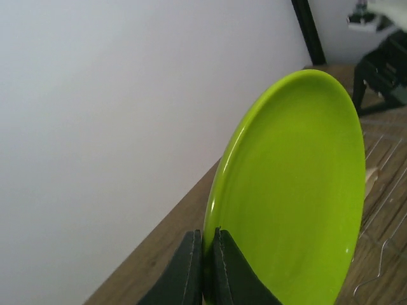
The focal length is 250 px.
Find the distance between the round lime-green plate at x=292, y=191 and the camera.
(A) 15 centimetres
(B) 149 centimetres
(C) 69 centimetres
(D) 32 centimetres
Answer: (A)
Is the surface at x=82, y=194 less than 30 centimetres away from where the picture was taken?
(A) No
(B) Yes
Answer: (A)
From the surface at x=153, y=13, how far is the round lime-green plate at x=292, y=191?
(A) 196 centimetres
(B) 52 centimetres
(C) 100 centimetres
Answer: (B)
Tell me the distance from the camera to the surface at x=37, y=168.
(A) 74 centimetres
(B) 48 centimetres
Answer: (B)
